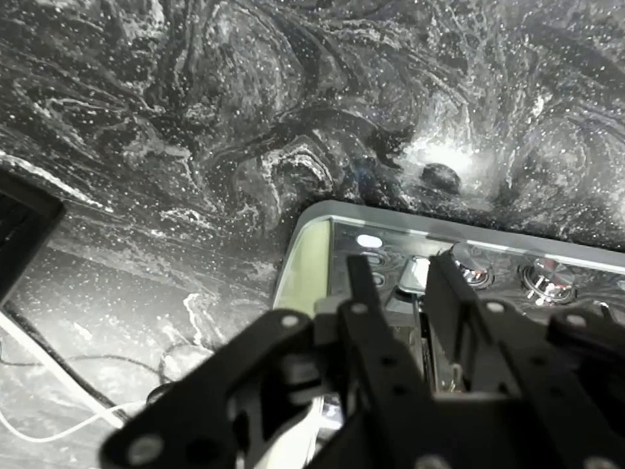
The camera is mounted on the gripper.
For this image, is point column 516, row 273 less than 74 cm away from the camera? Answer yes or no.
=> yes
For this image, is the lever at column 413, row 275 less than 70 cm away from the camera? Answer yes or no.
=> yes
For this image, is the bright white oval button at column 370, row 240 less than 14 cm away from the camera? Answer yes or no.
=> no
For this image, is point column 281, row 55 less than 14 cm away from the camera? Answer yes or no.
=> no
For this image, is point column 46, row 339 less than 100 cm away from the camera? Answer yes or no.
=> yes
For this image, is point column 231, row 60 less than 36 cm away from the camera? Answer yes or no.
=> yes
